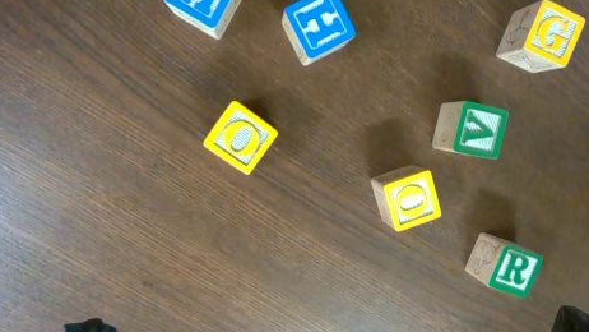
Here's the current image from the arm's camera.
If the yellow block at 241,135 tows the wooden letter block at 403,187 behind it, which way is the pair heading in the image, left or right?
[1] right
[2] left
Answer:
2
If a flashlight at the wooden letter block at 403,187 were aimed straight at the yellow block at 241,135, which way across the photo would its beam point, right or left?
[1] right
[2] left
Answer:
2
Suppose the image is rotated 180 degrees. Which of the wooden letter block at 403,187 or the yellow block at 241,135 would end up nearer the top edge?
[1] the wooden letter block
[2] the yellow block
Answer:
1
